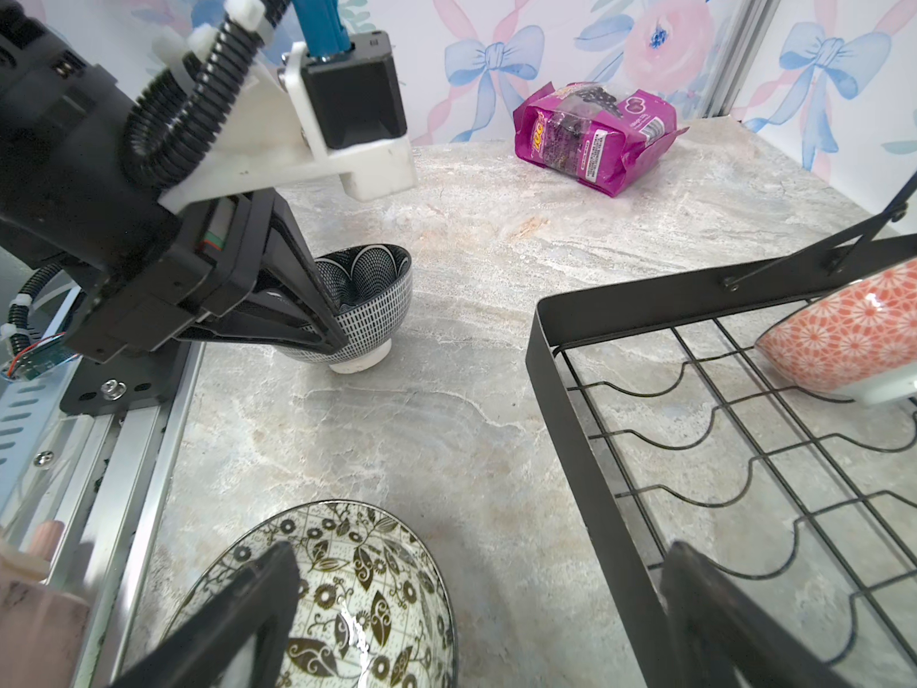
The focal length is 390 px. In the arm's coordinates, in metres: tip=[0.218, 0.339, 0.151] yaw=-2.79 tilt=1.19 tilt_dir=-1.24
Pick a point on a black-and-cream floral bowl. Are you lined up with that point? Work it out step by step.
Black-and-cream floral bowl: at (352, 594)
Spot straight below the gripper: (474, 643)
Error right in the picture ≈ -0.067 m
Error up in the picture ≈ 0.018 m
Picture right, in the arm's axes = (cos(yaw), sin(yaw)) = (cos(-2.79), sin(-2.79)) = (-0.939, -0.344)
Picture up, in the arm's axes = (-sin(yaw), cos(yaw)) = (0.344, -0.939)
Move = error right × picture right + error up × picture up = -0.067 × (-0.939, -0.344) + 0.018 × (0.344, -0.939) = (0.069, 0.006) m
Target = tip + move = (0.218, 0.339) + (0.069, 0.006) = (0.287, 0.345) m
Distance to move = √(0.069² + 0.006²) = 0.069 m
Lined up (within 0.02 m)? 0.069 ≥ 0.02, so no
